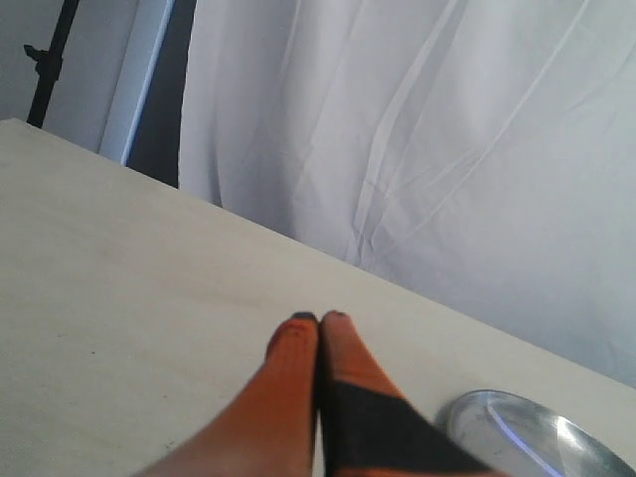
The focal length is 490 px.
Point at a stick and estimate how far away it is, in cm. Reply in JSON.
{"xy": [524, 449], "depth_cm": 50.4}
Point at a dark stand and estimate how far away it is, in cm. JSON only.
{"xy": [49, 59], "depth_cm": 77.3}
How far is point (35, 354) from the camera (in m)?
0.358
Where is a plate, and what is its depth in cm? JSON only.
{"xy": [476, 421], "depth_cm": 50.9}
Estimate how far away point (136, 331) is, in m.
0.421
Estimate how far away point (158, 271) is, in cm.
51.1
